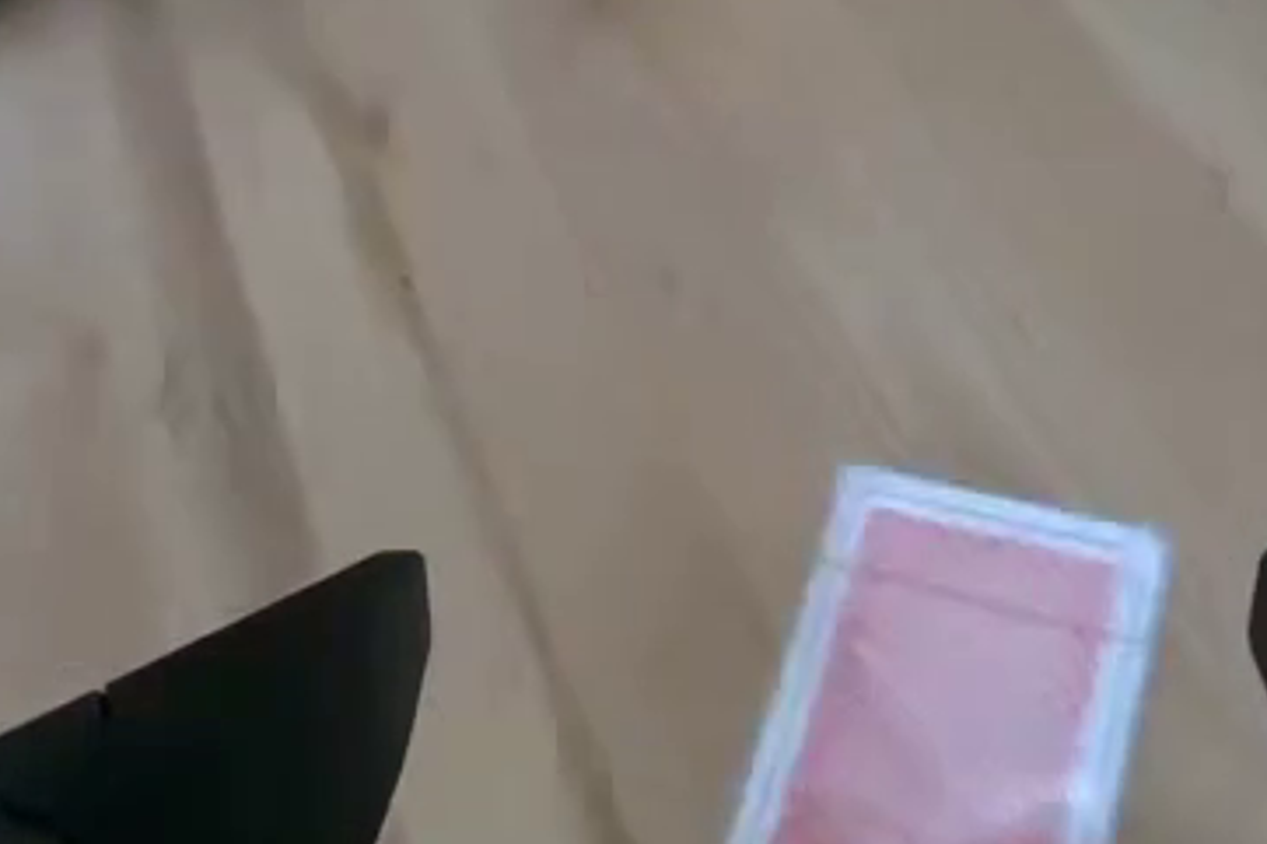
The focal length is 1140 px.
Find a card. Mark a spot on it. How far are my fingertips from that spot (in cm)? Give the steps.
Where the fingertips would meet: at (838, 599), depth ≈ 10.9 cm
Card: at (929, 800), depth ≈ 19.9 cm
Forward = object depth - fingertip depth = 19.9 - 10.9 = 9.0 cm
Right of the fingertips ≈ 2.5 cm
Down from the fingertips ≈ 5.1 cm
Straight-line distance = √(forward² + right² + down²) = √(9.0² + 2.5² + 5.1²) = 10.6 cm
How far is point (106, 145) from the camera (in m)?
0.325
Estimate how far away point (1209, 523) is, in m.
0.224
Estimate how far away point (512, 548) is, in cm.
25.2
